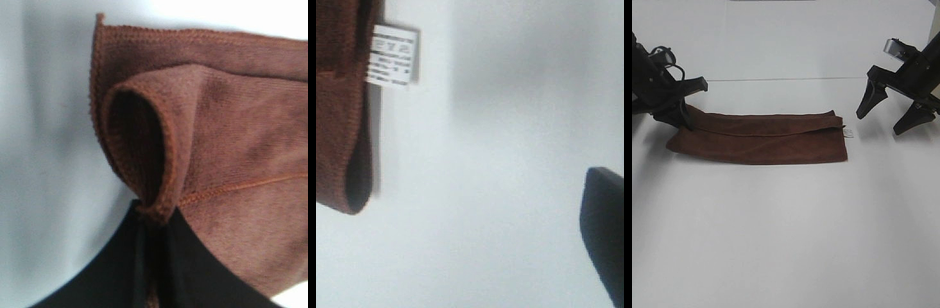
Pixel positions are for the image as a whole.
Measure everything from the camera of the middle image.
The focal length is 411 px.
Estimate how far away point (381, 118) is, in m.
0.20
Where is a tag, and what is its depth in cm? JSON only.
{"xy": [393, 55], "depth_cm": 18.1}
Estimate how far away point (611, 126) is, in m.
0.15
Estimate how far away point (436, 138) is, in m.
0.18
